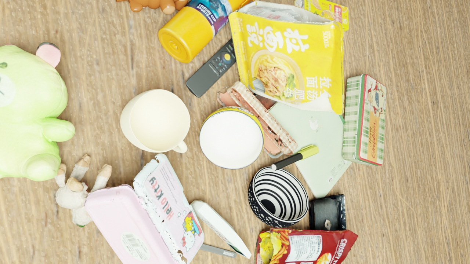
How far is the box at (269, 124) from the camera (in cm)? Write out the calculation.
Opposite edges: (227, 88), (290, 154)
Real size: about 18.0 cm
Apparent size = sqrt((290 - 227)^2 + (154 - 88)^2) = 91 px
Focal length: about 340 px
Depth = focal length * real size / apparent size = 340 * 18.0 / 91 = 67.3 cm
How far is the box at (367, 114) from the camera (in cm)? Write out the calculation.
Opposite edges: (367, 74), (361, 163)
Real size: about 21.4 cm
Apparent size = sqrt((367 - 361)^2 + (163 - 74)^2) = 89 px
Depth = focal length * real size / apparent size = 340 * 21.4 / 89 = 81.8 cm
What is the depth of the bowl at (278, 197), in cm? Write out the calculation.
Opposite edges: (247, 196), (308, 197)
Real size: about 11.8 cm
Apparent size = sqrt((308 - 247)^2 + (197 - 196)^2) = 61 px
Depth = focal length * real size / apparent size = 340 * 11.8 / 61 = 65.8 cm
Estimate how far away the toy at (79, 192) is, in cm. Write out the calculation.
Opposite edges: (106, 164), (80, 227)
Real size: about 10.4 cm
Apparent size = sqrt((106 - 80)^2 + (227 - 164)^2) = 68 px
Depth = focal length * real size / apparent size = 340 * 10.4 / 68 = 52.0 cm
